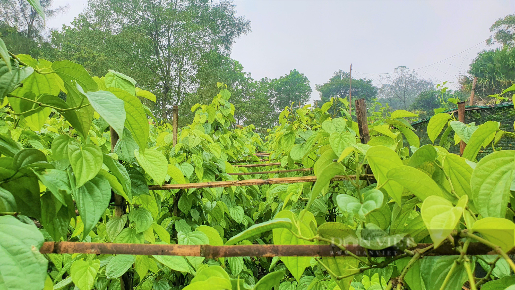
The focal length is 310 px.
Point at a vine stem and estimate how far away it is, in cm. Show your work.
Location: (48, 105)
Endpoints: (8, 96), (88, 105)
Apparent size = √((88 − 8)² + (105 − 96)²) = 81 px
Actual size ≈ 19.0 cm
Distance from the camera = focal length × actual size ÷ apparent size = 310 × 19.0 ÷ 81 = 72.7 cm
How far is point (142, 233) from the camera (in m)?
1.091
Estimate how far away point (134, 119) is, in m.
0.801
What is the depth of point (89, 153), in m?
0.758
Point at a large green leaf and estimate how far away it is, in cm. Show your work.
Location: (292, 240)
Endpoints: (294, 213), (297, 280)
Apparent size = √((297 − 294)² + (280 − 213)²) = 67 px
Actual size ≈ 14.6 cm
Distance from the camera = focal length × actual size ÷ apparent size = 310 × 14.6 ÷ 67 = 67.6 cm
